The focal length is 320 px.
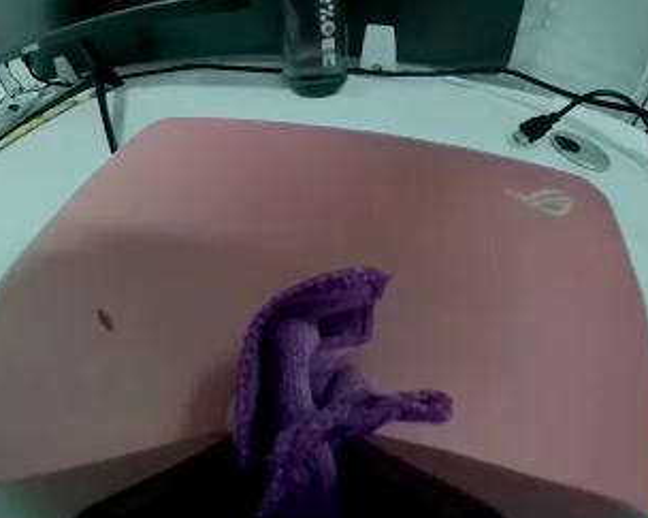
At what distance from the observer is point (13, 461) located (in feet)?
0.350

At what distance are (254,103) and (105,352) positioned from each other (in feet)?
0.944

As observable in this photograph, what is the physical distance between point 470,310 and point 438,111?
0.748 feet

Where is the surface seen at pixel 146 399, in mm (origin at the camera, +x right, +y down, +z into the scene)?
(-87, 69, 136)

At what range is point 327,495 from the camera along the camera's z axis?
76 mm

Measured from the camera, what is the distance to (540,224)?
20.9 centimetres

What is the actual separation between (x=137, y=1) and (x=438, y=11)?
29.8 cm

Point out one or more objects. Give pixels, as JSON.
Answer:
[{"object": "purple cloth", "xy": [308, 380]}]

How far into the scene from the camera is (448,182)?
0.236m

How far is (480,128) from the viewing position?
0.289m

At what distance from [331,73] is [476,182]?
0.186 meters

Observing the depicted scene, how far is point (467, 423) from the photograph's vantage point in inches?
5.16

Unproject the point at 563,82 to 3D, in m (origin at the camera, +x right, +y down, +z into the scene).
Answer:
(0.315, -0.234, 0.349)

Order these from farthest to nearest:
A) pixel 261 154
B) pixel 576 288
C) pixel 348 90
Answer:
1. pixel 348 90
2. pixel 261 154
3. pixel 576 288

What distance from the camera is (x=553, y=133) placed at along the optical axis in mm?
293

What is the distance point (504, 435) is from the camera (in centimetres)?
12.7

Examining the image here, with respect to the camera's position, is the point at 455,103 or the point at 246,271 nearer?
the point at 246,271

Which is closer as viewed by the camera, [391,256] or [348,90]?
[391,256]
